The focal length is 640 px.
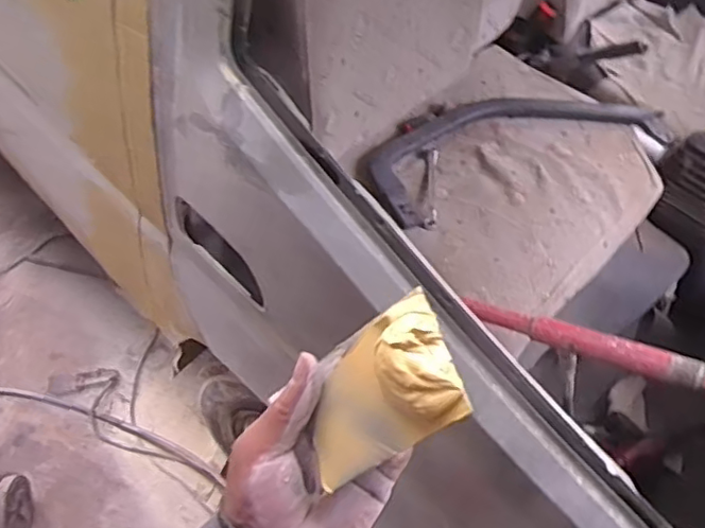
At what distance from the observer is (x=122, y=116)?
3.565ft

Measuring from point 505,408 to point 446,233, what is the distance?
40.0cm

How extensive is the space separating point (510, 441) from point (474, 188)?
564mm

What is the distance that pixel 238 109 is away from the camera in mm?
836

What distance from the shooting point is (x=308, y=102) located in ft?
3.19

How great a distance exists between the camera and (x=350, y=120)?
107.8 cm

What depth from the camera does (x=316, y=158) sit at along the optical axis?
83.4cm

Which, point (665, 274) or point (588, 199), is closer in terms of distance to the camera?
point (588, 199)

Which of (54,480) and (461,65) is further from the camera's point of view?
(54,480)

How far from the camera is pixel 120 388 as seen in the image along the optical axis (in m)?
2.11

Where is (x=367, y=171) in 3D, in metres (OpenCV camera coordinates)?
(0.029, -0.176, 1.218)

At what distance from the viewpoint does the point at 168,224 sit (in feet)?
3.82

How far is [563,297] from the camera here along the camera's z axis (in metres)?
1.09

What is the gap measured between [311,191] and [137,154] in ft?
1.38

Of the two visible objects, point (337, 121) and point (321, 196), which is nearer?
point (321, 196)

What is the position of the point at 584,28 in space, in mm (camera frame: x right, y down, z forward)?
(589, -600, 1638)

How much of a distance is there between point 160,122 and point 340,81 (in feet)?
0.93

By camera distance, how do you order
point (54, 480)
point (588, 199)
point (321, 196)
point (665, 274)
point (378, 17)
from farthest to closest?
point (54, 480) > point (665, 274) > point (588, 199) > point (378, 17) > point (321, 196)

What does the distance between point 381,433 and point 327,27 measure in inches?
28.29

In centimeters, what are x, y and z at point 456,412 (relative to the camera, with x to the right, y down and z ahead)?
(5.3, 7.6, 32.9)

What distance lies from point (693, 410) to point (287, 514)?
49.93 inches

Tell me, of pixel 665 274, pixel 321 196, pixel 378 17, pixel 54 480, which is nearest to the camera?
pixel 321 196

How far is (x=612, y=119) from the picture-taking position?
1358 mm
